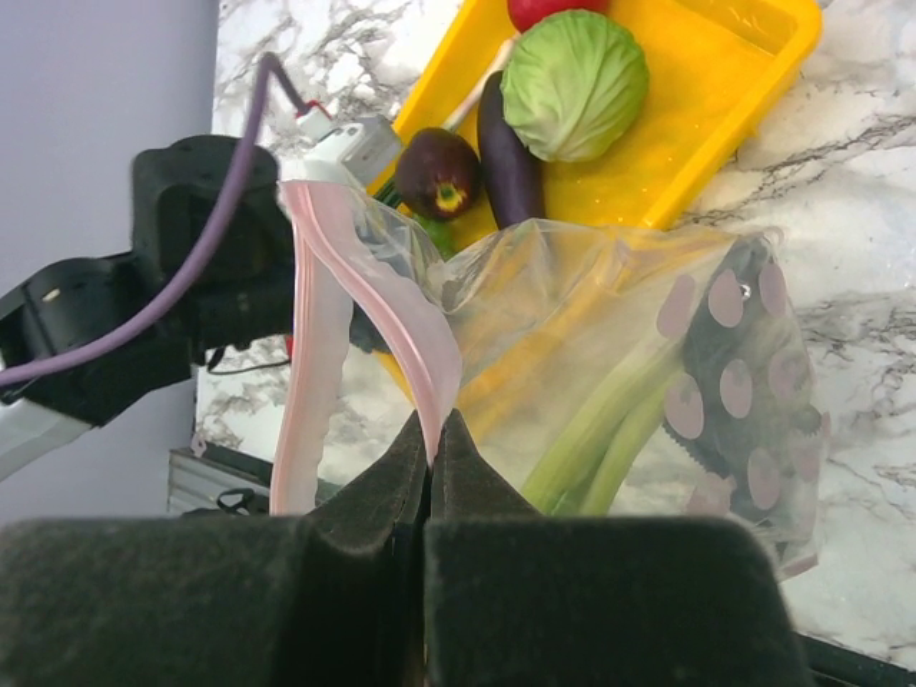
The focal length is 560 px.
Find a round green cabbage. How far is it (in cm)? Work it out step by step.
Location: (577, 72)
Opposite edges: (523, 35), (622, 134)
Span in the image = √((622 − 523)² + (134 − 35)²) = 140 px
Actual span ≈ 9.6 cm
Distance from the camera = focal length × actual span ÷ span in the image = 560 × 9.6 ÷ 140 = 38.4 cm
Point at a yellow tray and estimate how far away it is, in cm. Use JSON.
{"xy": [723, 57], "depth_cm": 38.8}
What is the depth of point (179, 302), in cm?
29.6
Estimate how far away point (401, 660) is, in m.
0.066
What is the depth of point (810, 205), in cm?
36.0
